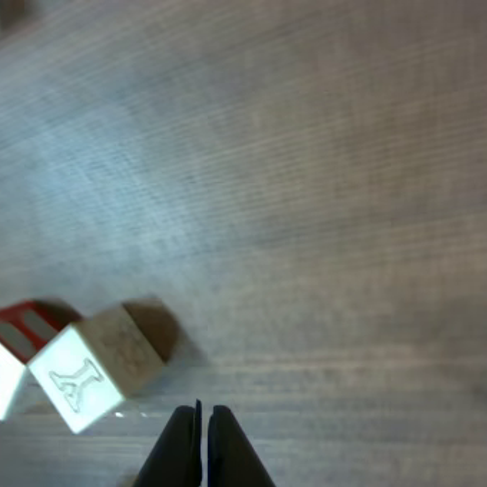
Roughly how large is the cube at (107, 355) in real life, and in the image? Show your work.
True size: about 3.9 cm
Opposite edges: (49, 396), (140, 332)
Size in the image = sqrt((140 - 49)^2 + (396 - 332)^2) = 111 px
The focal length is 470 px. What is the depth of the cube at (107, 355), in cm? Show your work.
Depth = focal length * true size / size in the image = 470 * 3.9 / 111 = 16.5 cm
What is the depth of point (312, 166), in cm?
14.3
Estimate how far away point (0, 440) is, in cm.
22.5
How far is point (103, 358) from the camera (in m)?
0.156
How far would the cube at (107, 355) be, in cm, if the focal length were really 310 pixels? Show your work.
Depth = focal length * true size / size in the image = 310 * 3.9 / 111 = 10.9 cm
